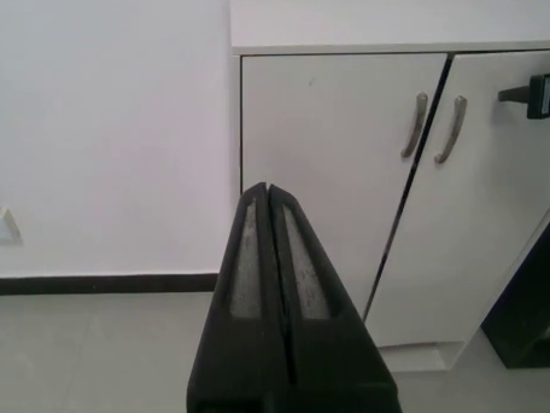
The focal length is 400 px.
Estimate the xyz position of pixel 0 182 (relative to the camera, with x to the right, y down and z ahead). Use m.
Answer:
(-0.599, -0.052, 0.810)

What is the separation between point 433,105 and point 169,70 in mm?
449

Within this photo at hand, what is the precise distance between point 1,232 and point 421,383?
104.3 centimetres

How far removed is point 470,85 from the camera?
0.500 metres

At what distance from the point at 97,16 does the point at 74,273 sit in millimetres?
656

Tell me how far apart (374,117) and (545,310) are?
0.616m

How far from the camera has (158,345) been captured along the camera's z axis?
3.116 feet

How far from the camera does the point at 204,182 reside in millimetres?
868

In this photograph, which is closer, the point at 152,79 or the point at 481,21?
the point at 481,21

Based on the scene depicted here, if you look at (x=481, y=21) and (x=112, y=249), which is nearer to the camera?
(x=481, y=21)

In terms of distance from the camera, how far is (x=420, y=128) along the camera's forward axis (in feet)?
1.697

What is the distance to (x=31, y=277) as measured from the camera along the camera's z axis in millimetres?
990

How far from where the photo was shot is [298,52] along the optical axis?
0.440m

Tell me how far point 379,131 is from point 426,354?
26.69 inches

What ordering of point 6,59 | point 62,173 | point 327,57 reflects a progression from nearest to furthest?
point 327,57 < point 6,59 < point 62,173

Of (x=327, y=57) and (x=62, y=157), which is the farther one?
(x=62, y=157)

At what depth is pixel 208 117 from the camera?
77.3cm

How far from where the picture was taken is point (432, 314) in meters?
0.802

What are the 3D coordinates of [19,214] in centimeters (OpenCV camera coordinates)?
(-59.3, 1.8, 86.6)

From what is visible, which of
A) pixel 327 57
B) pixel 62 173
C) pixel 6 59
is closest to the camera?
pixel 327 57

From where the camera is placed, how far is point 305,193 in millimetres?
568

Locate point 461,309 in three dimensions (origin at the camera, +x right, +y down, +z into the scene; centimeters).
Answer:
(35.6, 19.9, 79.9)

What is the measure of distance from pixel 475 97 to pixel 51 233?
903 mm
